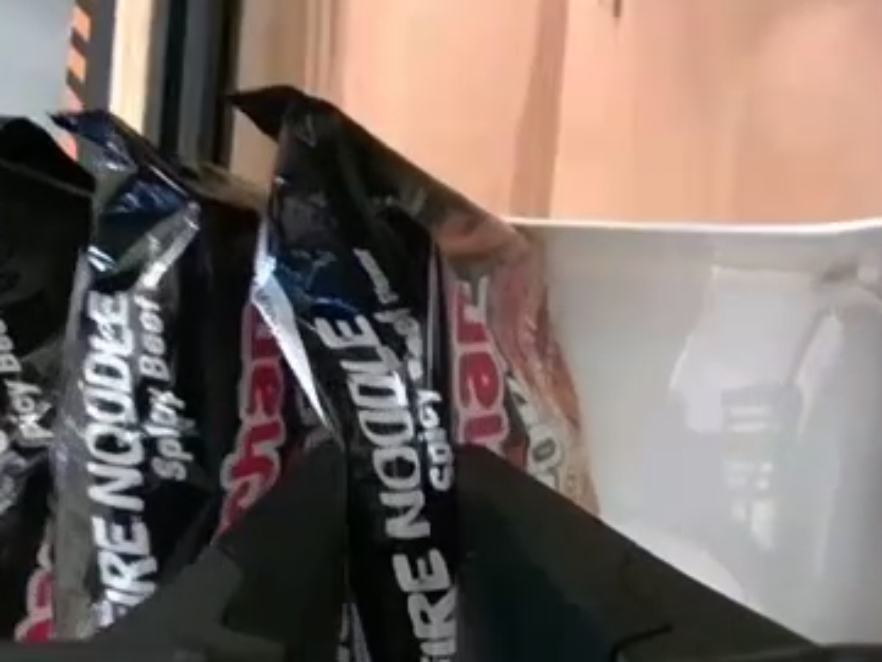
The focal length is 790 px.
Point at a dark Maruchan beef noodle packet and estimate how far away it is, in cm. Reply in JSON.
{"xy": [174, 428], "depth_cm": 10.9}
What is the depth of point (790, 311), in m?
0.190
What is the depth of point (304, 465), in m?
0.097
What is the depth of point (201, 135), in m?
0.228
